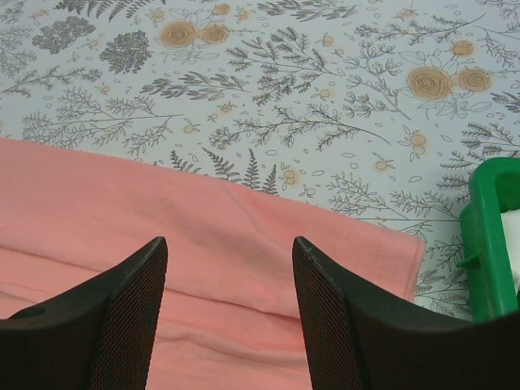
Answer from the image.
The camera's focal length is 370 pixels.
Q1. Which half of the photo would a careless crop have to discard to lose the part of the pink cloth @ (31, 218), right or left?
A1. left

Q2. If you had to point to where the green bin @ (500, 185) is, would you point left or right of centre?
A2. right

